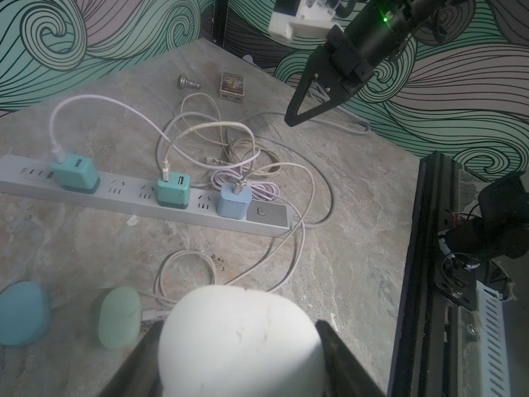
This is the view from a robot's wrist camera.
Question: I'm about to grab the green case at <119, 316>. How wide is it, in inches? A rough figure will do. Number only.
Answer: 2

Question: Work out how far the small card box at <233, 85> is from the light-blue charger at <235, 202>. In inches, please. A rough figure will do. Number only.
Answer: 14

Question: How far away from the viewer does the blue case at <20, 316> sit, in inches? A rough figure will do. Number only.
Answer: 9

